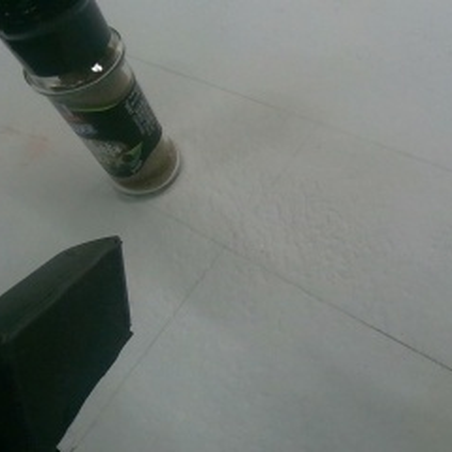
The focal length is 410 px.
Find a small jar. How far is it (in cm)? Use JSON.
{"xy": [64, 44], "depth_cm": 14.8}
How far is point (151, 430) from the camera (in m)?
0.165
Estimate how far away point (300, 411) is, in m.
0.161
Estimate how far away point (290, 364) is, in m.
0.171
